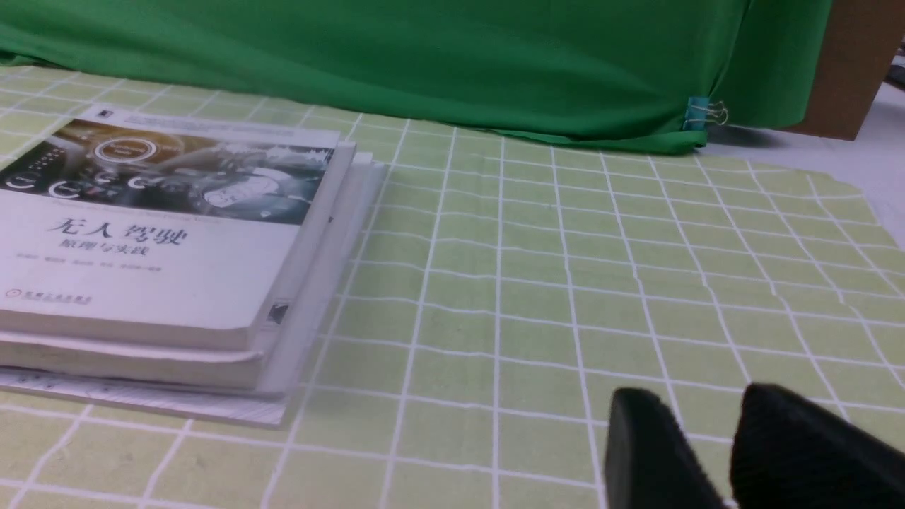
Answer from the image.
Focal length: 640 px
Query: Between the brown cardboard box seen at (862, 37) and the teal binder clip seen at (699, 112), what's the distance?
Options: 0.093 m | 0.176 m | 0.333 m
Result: 0.176 m
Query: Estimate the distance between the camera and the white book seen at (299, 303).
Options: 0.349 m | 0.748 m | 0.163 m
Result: 0.349 m
